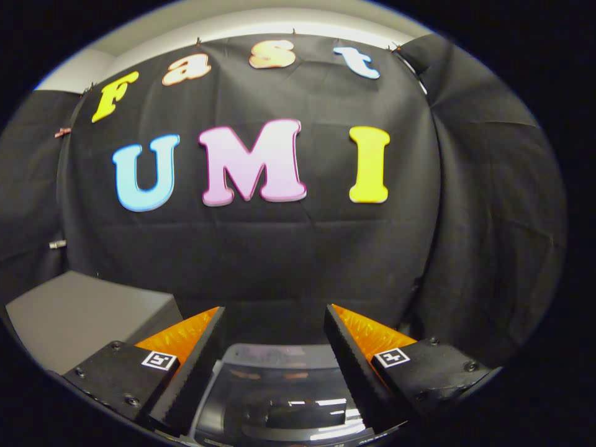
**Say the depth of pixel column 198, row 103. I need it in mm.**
585 mm, roughly.

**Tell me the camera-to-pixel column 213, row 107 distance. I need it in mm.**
Close to 599 mm.

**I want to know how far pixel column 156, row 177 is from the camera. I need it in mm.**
618 mm from the camera.

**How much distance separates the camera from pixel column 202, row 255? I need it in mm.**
Roughly 695 mm from the viewpoint.

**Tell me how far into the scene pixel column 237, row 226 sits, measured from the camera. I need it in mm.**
The camera is 691 mm from pixel column 237, row 226.

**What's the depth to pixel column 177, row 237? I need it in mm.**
Pixel column 177, row 237 sits about 671 mm away.

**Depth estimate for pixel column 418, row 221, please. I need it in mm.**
Roughly 760 mm from the viewpoint.

